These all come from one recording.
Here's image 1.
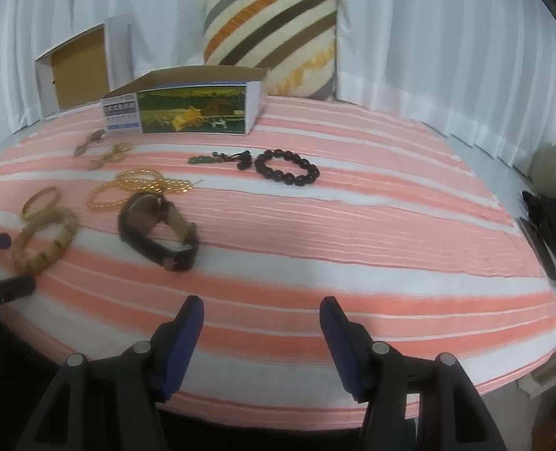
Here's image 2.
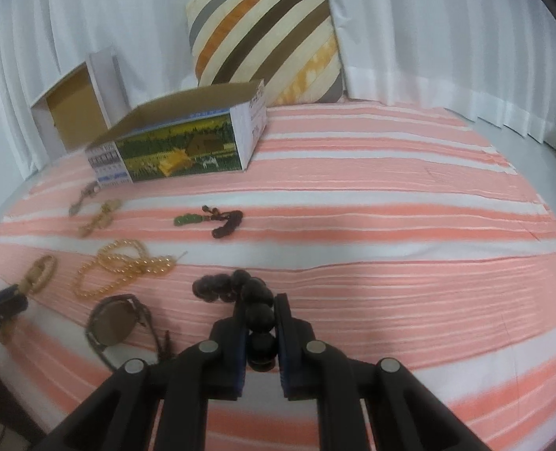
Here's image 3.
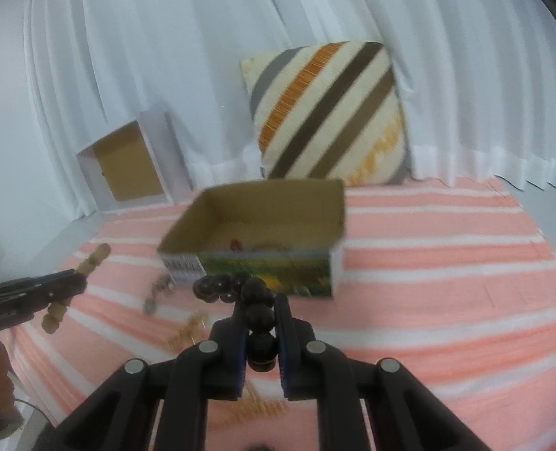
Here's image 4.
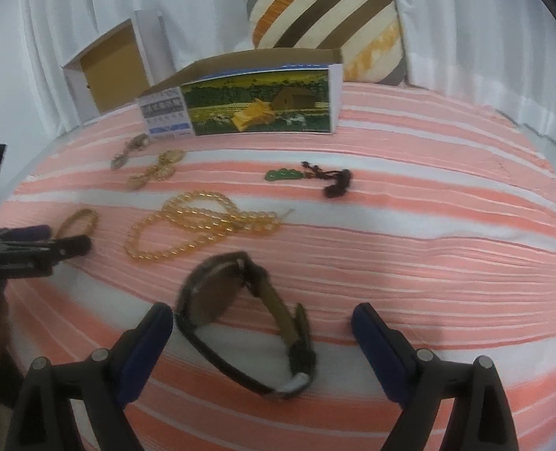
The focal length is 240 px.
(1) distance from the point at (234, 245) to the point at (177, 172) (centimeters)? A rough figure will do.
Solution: Approximately 14 cm.
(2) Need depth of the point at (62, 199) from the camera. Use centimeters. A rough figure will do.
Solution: 25 cm, roughly.
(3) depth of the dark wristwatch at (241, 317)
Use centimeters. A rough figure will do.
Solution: Its depth is about 12 cm.
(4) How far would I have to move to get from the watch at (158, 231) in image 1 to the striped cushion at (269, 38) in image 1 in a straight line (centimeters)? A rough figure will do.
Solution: Just about 61 cm.
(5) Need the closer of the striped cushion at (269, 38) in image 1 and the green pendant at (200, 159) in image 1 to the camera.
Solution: The green pendant, it seems.
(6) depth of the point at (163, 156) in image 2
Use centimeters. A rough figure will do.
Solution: About 30 cm from the camera.
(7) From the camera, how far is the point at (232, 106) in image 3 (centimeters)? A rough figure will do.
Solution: About 60 cm from the camera.
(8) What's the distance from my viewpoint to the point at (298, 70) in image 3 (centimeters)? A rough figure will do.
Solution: About 50 cm.
